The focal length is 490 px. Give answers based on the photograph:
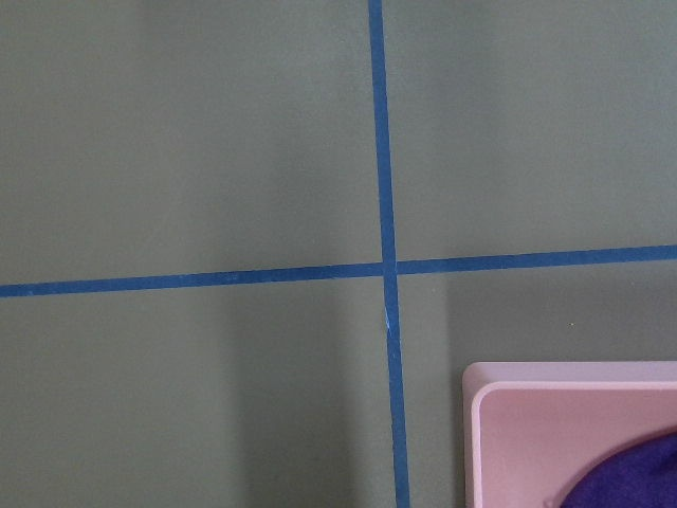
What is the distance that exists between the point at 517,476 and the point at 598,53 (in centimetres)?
31.0

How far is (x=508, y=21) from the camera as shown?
0.357m

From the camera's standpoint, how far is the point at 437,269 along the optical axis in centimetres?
36.1

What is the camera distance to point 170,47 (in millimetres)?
384

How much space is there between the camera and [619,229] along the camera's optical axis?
0.347 meters

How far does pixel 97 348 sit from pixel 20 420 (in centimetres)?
9.0

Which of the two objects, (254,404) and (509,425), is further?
(254,404)

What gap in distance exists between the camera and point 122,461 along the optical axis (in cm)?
38.5

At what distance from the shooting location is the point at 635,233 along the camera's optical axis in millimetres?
346

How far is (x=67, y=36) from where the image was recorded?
1.290 ft

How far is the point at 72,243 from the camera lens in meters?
0.391

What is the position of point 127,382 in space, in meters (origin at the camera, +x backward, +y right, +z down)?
(-0.385, -0.167, 0.103)

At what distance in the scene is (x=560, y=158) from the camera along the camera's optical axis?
0.352 metres

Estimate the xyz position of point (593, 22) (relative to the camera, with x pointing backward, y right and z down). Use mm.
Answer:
(-350, 184, -166)

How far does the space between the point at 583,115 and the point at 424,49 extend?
12.5cm

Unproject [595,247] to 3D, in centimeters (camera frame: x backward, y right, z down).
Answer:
(-34.9, 18.4, -0.4)

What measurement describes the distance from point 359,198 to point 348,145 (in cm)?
4.1

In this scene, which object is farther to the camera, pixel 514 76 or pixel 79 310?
pixel 79 310

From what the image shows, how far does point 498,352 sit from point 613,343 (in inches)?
3.14

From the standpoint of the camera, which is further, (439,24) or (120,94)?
(120,94)

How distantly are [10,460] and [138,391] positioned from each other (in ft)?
0.414
